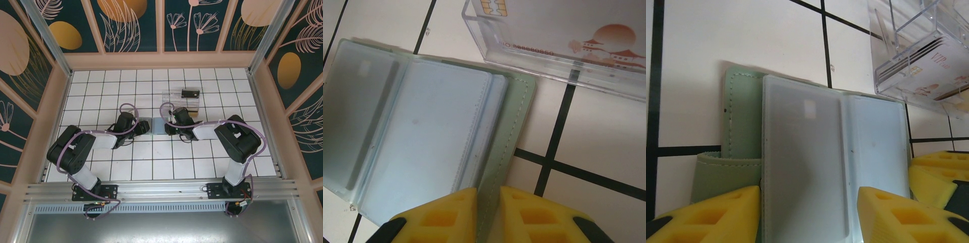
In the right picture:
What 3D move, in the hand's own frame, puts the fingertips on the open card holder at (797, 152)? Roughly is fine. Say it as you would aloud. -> left: six millimetres, up: twelve millimetres, forward: eighteen millimetres
